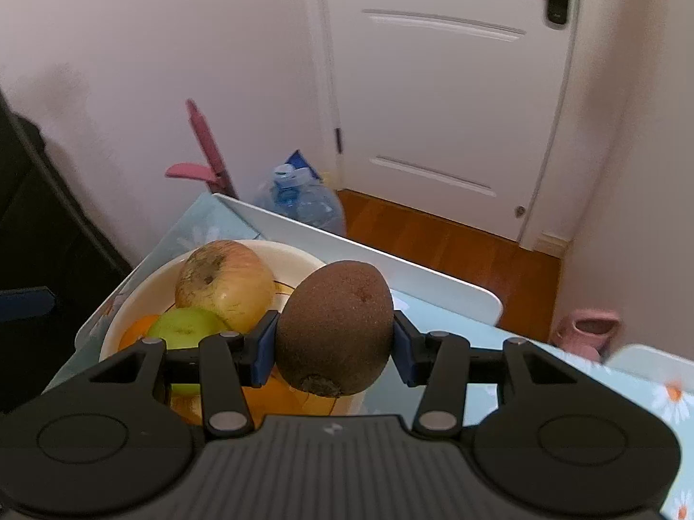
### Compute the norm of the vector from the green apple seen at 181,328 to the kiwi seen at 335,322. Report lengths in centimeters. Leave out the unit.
10.1

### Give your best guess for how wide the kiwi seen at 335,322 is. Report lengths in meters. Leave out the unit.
0.041

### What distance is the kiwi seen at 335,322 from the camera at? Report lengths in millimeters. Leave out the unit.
117

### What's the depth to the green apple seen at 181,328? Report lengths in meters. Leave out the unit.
0.174

